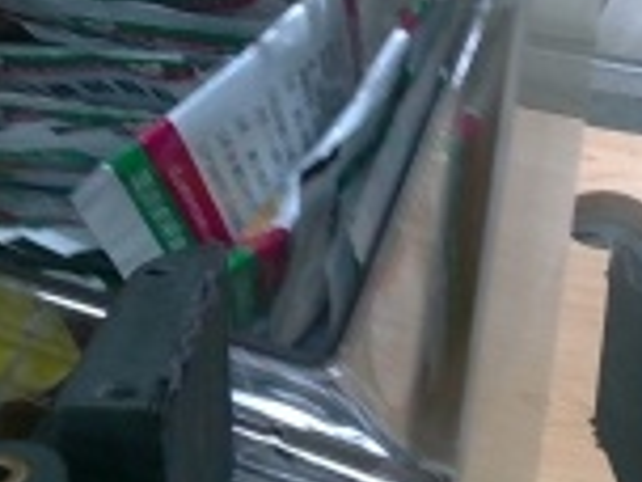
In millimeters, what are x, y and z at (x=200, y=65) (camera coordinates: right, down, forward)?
(-24, -36, 189)

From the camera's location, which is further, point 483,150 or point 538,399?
point 538,399

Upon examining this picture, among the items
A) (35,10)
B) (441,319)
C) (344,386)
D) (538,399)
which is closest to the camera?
(344,386)

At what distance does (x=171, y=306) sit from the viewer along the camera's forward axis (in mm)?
86

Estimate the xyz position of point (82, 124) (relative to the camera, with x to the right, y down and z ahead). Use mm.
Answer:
(-47, -23, 183)

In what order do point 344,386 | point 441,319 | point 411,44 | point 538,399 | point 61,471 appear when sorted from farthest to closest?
point 538,399 → point 441,319 → point 411,44 → point 344,386 → point 61,471

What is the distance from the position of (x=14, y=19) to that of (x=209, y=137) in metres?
0.07

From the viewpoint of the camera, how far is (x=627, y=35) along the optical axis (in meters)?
1.92

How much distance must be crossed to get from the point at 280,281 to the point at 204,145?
2.9 centimetres

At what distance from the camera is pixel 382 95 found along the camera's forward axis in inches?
6.31

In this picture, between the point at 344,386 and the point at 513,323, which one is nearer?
the point at 344,386

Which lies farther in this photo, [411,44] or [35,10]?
[35,10]

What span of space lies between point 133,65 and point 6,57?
0.098ft

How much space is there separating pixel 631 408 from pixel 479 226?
3.42 inches

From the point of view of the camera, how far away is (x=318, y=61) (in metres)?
0.18

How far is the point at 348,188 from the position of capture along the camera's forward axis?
0.513ft

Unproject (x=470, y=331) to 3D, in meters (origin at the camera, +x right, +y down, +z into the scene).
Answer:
(0.031, 0.019, 0.188)

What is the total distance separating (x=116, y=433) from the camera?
0.229ft

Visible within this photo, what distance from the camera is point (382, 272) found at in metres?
0.14

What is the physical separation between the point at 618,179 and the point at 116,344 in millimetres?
457

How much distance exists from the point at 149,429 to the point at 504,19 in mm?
110

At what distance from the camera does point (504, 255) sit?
19.0cm

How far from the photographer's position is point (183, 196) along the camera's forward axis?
16.3 cm
